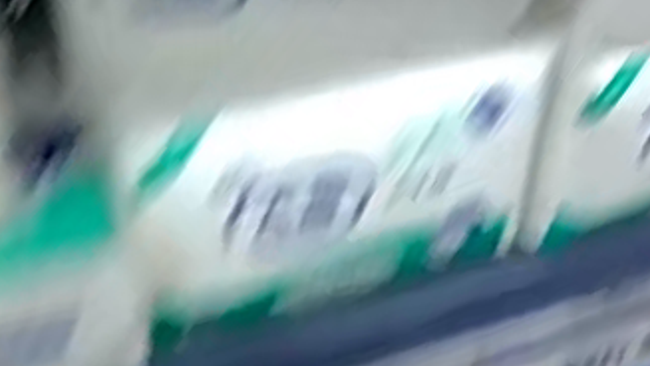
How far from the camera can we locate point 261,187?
1.942ft

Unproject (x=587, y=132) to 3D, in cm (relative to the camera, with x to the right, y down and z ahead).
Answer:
(14.4, -2.8, 63.5)

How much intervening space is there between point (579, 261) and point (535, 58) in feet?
0.584

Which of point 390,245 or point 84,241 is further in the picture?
point 390,245

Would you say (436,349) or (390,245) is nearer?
(390,245)

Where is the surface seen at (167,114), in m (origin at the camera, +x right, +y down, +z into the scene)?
(-0.077, -0.034, 0.574)

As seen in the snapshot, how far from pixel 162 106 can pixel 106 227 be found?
0.066 m

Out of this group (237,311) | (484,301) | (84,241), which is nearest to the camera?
(84,241)

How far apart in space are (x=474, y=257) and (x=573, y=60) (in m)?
0.140

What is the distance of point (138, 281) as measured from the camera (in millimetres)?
603

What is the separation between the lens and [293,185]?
23.44 inches

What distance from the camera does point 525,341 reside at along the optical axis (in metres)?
0.795

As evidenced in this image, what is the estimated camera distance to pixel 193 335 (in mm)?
651

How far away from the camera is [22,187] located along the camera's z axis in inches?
22.13

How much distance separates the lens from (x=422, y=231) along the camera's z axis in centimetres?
64.5

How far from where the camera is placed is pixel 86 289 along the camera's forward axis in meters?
0.585

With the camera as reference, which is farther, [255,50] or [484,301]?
[484,301]

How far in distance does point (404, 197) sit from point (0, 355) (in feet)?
0.708

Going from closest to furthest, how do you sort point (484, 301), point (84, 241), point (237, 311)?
point (84, 241) < point (237, 311) < point (484, 301)

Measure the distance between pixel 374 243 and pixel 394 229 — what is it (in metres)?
0.014

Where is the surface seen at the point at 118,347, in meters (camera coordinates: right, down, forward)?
(-0.106, 0.084, 0.615)

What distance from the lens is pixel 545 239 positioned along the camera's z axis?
2.360 ft

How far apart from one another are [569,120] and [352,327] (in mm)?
185
